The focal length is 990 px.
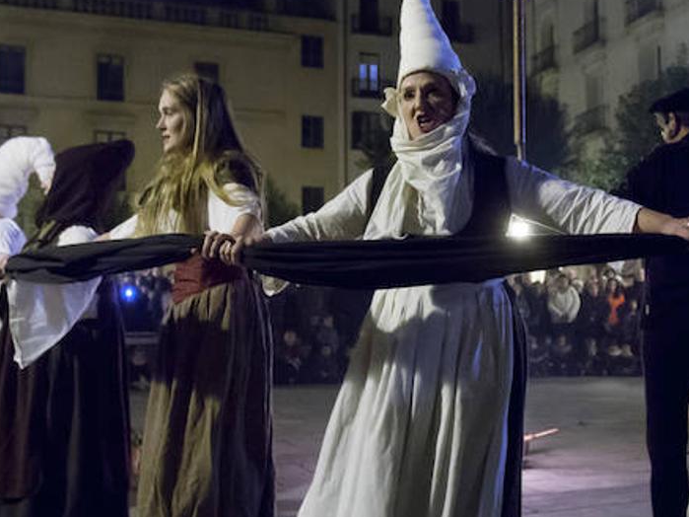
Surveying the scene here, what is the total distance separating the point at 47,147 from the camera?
4857 mm

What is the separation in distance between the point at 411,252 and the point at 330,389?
10.9m

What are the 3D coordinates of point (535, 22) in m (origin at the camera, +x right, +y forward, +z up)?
(7.71, 39.83, 9.49)

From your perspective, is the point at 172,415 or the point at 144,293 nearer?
the point at 172,415

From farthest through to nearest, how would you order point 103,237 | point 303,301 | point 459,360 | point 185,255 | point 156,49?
1. point 156,49
2. point 303,301
3. point 103,237
4. point 185,255
5. point 459,360

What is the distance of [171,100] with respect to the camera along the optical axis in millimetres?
3813

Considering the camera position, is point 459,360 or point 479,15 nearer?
point 459,360

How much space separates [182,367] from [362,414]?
832mm

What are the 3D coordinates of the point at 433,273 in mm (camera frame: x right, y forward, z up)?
(267, 2969, -46)

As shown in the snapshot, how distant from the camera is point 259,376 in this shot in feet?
12.0

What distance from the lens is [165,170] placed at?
12.6 ft

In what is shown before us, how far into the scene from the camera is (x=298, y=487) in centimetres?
639

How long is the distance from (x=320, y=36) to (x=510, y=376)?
119 ft

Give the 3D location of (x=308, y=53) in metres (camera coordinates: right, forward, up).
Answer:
(-1.29, 38.01, 7.62)

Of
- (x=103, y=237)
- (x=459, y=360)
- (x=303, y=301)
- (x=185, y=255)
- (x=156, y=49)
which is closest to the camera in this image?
(x=459, y=360)

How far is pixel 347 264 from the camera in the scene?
3.12 meters

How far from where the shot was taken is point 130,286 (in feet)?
38.6

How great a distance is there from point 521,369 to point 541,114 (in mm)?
31600

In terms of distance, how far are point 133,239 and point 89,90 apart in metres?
33.4

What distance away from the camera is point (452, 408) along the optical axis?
292 centimetres

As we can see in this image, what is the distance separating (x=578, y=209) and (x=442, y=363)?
0.66 m

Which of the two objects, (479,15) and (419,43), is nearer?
(419,43)

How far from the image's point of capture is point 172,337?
12.0 ft
